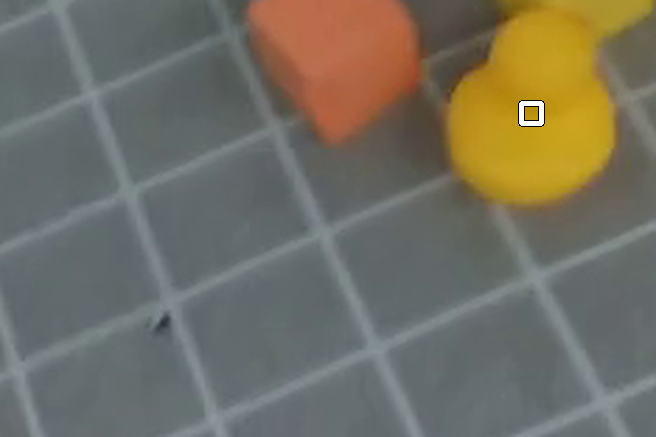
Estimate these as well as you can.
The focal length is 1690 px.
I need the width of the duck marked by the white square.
0.047 meters wide.

